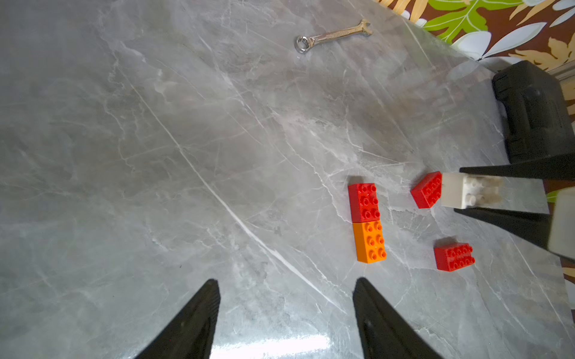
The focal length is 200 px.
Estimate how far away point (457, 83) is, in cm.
46.2
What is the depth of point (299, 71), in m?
0.293
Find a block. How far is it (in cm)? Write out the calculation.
Position in the image: (370, 241)
Edge pixels: (356, 243), (384, 239)
Span in the image = sqrt((384 - 356)**2 + (243 - 239)**2) = 28 px
Real span ~ 3.8 cm
Distance = focal length * real span / span in the image = 200 * 3.8 / 28 = 27.1 cm
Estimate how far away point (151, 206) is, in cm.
19.4
